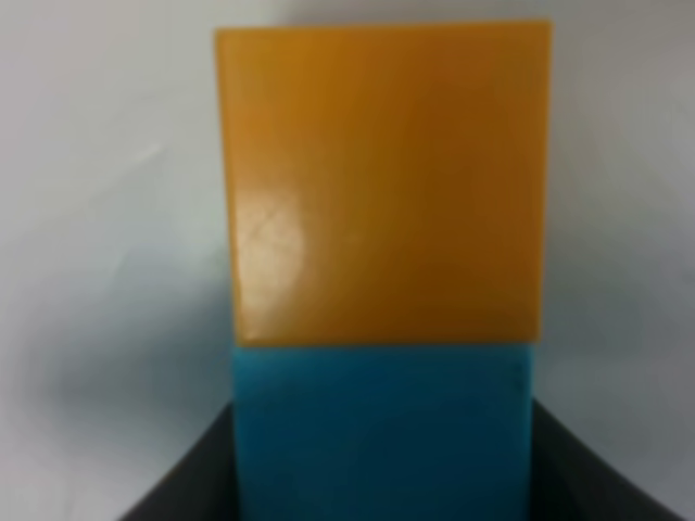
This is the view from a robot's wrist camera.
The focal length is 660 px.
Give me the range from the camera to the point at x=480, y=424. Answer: 93 millimeters
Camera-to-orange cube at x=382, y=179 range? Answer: 87 millimeters
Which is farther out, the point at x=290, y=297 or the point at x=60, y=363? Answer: The point at x=60, y=363
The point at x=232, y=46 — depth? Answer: 83 millimeters
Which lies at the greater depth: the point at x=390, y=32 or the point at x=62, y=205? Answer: The point at x=62, y=205
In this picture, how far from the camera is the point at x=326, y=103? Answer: 85 millimeters
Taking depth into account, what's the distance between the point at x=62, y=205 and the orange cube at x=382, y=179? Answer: 71 millimeters
